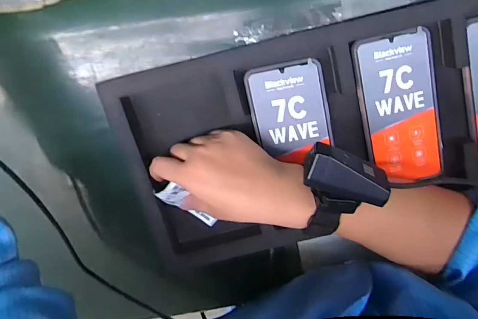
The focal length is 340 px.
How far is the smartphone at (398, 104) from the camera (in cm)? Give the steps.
Opposite edges: (390, 35), (410, 182)
Actual size across the view ≈ 15.5 cm
Size in pixels = sqrt((410 - 390)^2 + (182 - 35)^2) = 148 px
Depth = focal length * actual size / size in pixels = 340 * 15.5 / 148 = 35.6 cm
